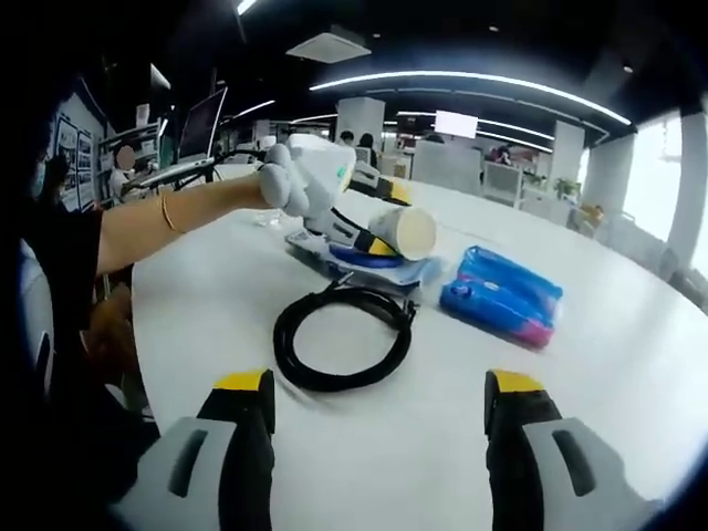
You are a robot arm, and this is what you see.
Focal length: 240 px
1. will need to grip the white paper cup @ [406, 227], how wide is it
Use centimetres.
About 7.8 centimetres
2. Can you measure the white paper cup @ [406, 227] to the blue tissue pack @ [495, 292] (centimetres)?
About 13.4 centimetres
